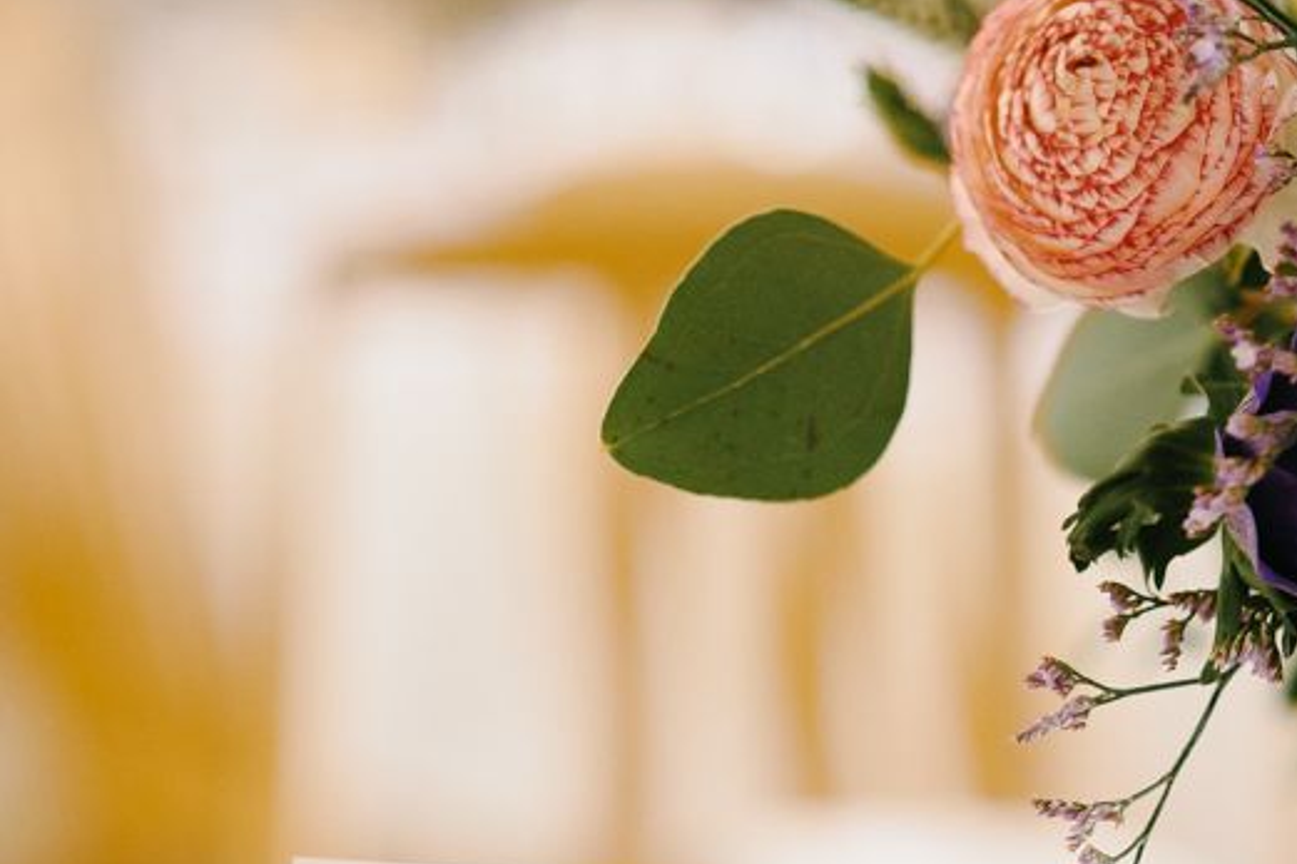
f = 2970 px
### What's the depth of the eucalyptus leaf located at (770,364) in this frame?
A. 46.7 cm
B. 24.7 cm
A

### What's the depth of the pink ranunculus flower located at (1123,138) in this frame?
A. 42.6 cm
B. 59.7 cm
A

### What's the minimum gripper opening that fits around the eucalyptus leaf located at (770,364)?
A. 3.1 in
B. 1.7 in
B

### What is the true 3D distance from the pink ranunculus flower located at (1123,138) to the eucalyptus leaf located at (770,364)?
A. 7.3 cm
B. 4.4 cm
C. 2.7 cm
A

